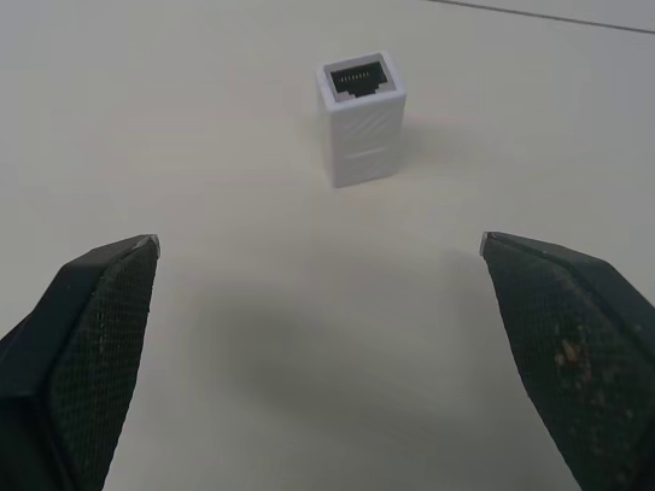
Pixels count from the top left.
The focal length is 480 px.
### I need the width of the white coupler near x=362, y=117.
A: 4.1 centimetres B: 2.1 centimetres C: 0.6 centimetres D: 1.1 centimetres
B

